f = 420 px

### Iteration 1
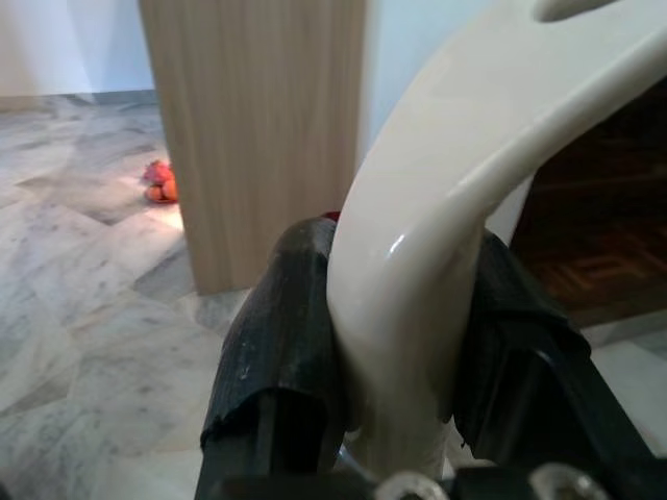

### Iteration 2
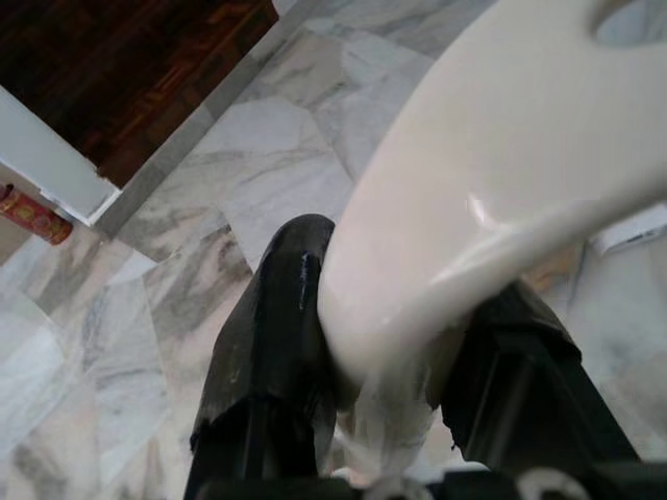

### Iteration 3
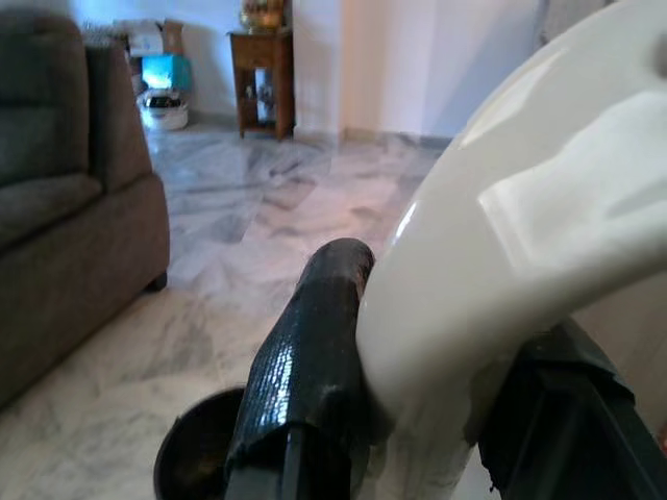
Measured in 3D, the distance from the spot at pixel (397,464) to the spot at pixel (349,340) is 2.7 cm.
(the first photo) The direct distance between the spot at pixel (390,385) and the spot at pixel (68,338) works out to 126.6 cm.
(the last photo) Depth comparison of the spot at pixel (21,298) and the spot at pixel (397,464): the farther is the spot at pixel (21,298).
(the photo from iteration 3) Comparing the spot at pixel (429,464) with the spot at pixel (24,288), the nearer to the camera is the spot at pixel (429,464).
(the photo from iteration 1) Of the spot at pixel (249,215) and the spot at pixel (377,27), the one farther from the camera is the spot at pixel (249,215).
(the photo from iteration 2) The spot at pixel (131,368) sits 104.7 cm from the camera.
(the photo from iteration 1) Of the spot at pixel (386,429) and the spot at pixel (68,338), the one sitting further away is the spot at pixel (68,338).
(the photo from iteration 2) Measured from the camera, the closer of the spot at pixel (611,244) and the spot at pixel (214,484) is the spot at pixel (214,484).
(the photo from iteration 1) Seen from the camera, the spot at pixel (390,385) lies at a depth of 6.3 cm.
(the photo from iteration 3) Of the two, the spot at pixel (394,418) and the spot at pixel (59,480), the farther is the spot at pixel (59,480).
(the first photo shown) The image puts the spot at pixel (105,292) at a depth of 123.9 cm.
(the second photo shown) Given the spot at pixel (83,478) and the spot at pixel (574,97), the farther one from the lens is the spot at pixel (83,478).
